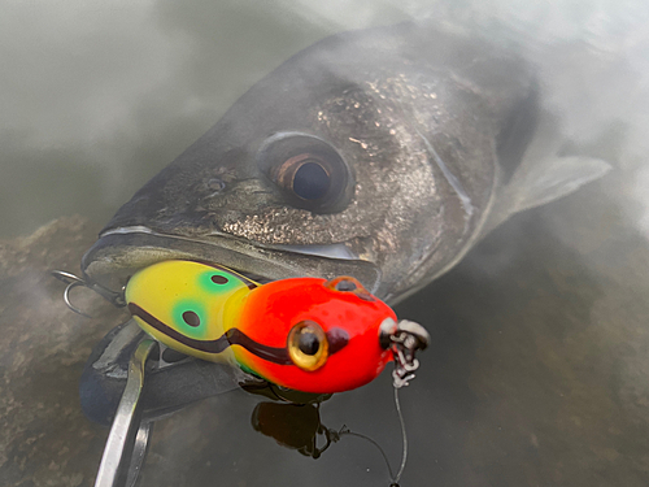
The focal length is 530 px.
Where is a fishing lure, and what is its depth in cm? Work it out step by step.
Pixel: (273, 325)
Opposite edges: (125, 294), (423, 346)
Span in pixels = sqrt((423 - 125)^2 + (346 - 294)^2) = 303 px
Physical span: about 6.2 cm
Distance = focal length * physical span / span in pixels = 530 * 6.2 / 303 = 10.8 cm
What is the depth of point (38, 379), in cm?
15.9
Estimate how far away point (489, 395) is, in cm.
14.6
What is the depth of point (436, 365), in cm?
15.2
